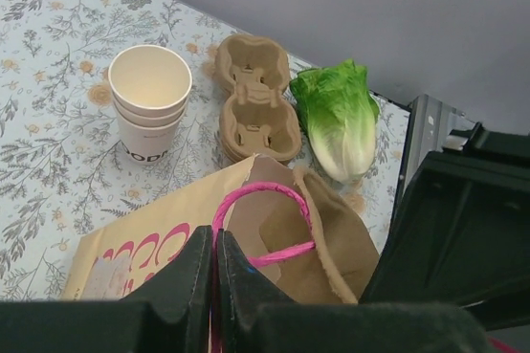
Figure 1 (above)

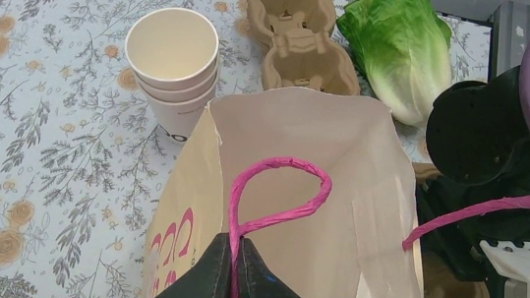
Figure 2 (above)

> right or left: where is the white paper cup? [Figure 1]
Left.
